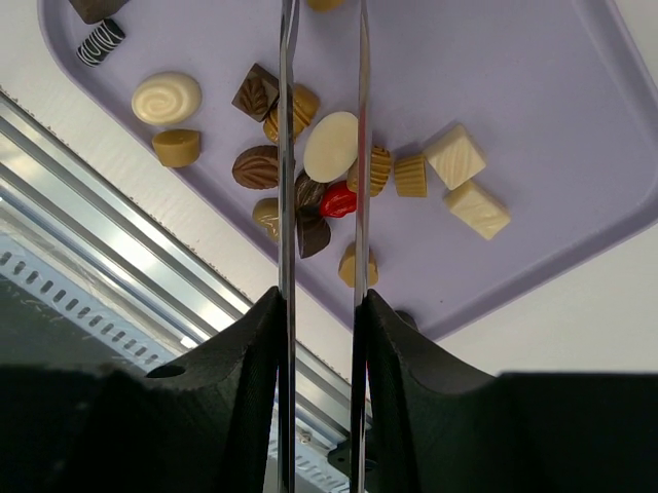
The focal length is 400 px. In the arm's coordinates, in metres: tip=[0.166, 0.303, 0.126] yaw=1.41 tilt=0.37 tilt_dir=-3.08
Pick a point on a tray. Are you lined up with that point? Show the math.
Tray: pixel (536, 83)
Going straight down, the gripper lands at: (340, 193)
Gap right in the picture ≈ 0.099 m
Gap up in the picture ≈ 0.062 m
Picture right, in the arm's axes = (cos(yaw), sin(yaw)) = (cos(1.41), sin(1.41)) = (0.160, 0.987)
Picture up, in the arm's axes = (-sin(yaw), cos(yaw)) = (-0.987, 0.160)
Move = gap right × picture right + gap up × picture up = 0.099 × (0.160, 0.987) + 0.062 × (-0.987, 0.160) = (-0.045, 0.108) m
New position = tip + move = (0.166, 0.303) + (-0.045, 0.108) = (0.121, 0.411) m
Length of the move = √((-0.045)² + 0.108²) = 0.117 m
Lined up (within 0.02 m)? 0.117 ≥ 0.02, so no
